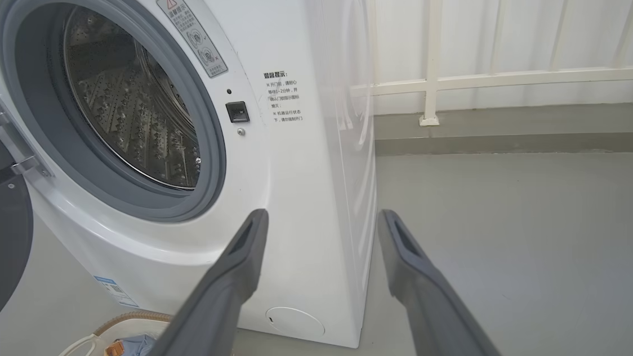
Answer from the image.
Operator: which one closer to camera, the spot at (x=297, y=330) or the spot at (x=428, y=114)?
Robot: The nearer one is the spot at (x=297, y=330).
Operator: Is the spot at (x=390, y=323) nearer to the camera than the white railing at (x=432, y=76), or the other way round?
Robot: Pretty sure it's the spot at (x=390, y=323).
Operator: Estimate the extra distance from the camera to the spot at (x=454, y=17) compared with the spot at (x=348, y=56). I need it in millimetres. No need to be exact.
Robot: Roughly 491 mm.
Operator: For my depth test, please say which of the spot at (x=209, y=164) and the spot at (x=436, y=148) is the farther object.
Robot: I'd go with the spot at (x=436, y=148).
